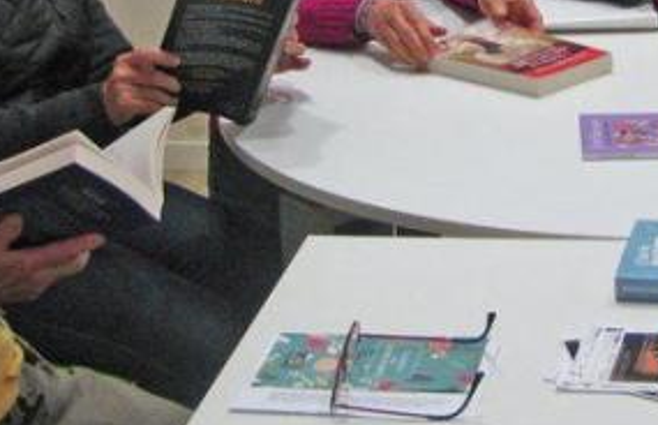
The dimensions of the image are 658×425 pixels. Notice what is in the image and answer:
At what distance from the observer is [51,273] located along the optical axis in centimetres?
157

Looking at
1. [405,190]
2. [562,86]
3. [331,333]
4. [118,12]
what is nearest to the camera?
[331,333]

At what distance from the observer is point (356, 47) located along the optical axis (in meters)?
2.61

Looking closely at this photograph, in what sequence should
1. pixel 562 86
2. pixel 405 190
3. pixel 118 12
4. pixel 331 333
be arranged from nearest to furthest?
pixel 331 333
pixel 405 190
pixel 562 86
pixel 118 12

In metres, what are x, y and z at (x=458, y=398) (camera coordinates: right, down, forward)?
(0.11, 0.16, 1.44)

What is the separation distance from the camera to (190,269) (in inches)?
96.0

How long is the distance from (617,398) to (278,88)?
1.07m

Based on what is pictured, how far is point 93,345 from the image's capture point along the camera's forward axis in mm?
2145

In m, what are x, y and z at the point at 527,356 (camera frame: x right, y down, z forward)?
(0.18, 0.13, 1.52)

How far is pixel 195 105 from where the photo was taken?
2181 millimetres

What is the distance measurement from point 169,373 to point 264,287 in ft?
1.27

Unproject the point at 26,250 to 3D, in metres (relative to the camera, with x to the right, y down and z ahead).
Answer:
(-0.27, 0.03, 1.55)

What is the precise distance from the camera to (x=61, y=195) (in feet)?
4.85

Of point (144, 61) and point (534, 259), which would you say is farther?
point (144, 61)

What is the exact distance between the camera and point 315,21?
8.51 feet

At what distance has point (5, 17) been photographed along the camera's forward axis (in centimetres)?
235

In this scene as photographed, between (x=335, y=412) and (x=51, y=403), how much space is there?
1.61 ft

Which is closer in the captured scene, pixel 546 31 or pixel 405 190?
pixel 405 190

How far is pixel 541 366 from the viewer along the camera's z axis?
1503 millimetres

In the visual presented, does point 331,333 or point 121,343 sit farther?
point 121,343

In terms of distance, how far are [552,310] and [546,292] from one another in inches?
1.8

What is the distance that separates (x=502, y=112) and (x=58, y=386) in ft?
2.38

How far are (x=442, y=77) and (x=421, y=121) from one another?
0.71ft
